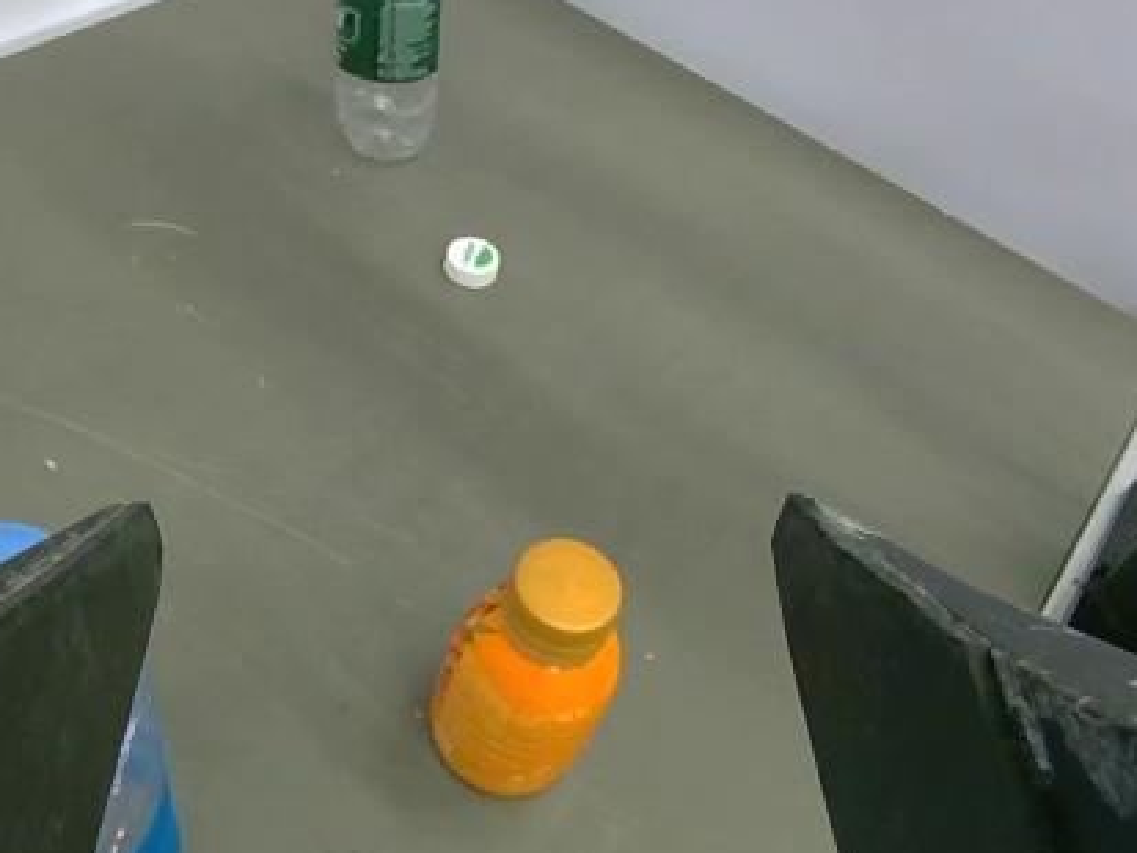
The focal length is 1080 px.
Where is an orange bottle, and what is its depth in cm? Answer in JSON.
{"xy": [529, 678], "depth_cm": 37.7}
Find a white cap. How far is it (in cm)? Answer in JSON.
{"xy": [474, 262], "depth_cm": 64.4}
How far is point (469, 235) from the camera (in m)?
0.671
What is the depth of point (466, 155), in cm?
72.7
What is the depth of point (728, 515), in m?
0.556
